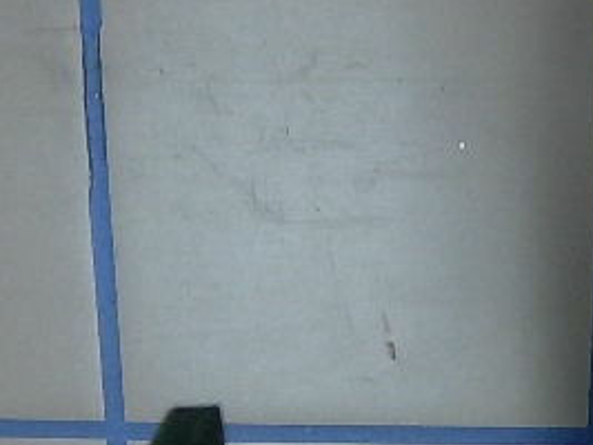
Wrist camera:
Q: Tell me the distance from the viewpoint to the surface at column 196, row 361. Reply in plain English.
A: 53.7 cm.
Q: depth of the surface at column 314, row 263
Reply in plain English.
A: That's 51.2 cm.
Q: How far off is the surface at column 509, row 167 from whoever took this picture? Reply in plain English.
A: 48.2 cm, roughly.
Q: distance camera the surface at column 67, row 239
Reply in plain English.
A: Depth: 52.8 cm.
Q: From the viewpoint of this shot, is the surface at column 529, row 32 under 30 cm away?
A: nope
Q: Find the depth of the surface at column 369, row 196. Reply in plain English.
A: The camera is 49.8 cm from the surface at column 369, row 196.
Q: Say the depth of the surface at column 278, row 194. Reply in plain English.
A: The camera is 50.5 cm from the surface at column 278, row 194.
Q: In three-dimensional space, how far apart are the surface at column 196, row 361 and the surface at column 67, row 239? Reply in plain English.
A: roughly 8.7 cm
